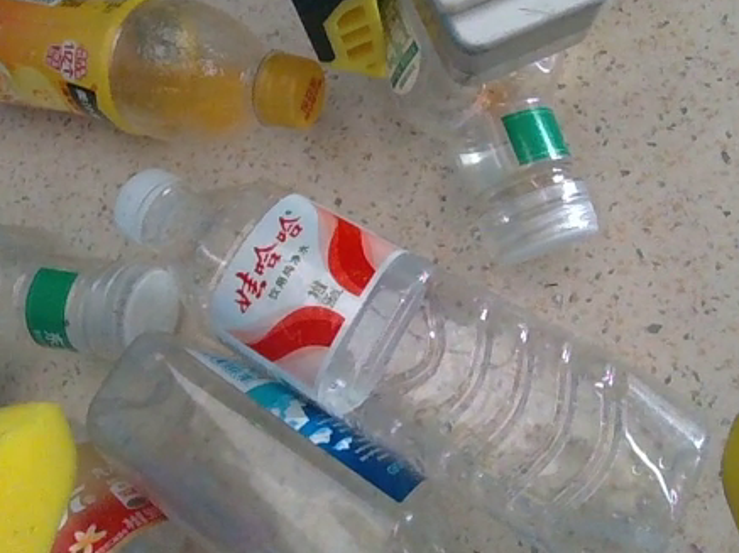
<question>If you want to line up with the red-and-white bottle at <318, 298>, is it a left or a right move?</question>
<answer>left</answer>
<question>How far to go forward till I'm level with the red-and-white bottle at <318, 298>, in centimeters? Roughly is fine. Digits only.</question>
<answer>11</answer>
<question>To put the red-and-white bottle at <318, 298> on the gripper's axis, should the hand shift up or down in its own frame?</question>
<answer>down</answer>
